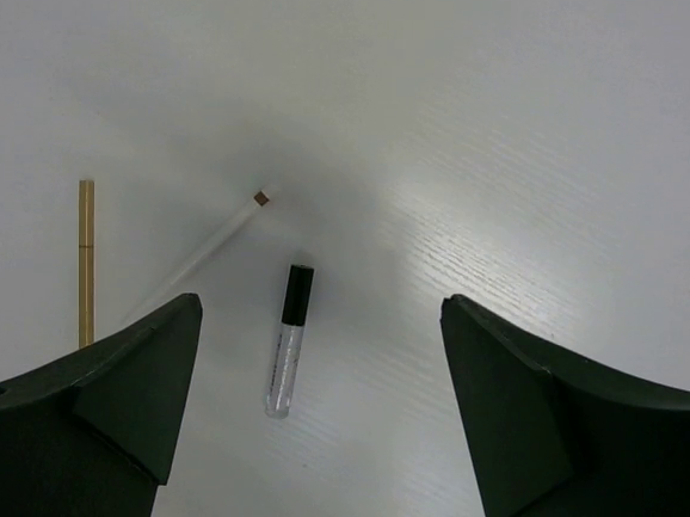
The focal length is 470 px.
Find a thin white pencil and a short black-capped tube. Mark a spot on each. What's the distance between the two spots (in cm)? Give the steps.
Thin white pencil: pixel (208, 252), depth ≈ 28.0 cm
Short black-capped tube: pixel (288, 344), depth ≈ 27.0 cm
Offset across the image ≈ 7.2 cm
Depth offset = 28.0 - 27.0 = 1.0 cm
Straight-line distance = √(offset across the image² + depth offset²) = √(7.2² + 1.0²) = 7.3 cm
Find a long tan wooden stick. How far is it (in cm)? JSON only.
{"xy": [87, 260], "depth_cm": 28.5}
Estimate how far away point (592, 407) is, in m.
0.067
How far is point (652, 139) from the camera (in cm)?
26.2
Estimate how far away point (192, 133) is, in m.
0.278
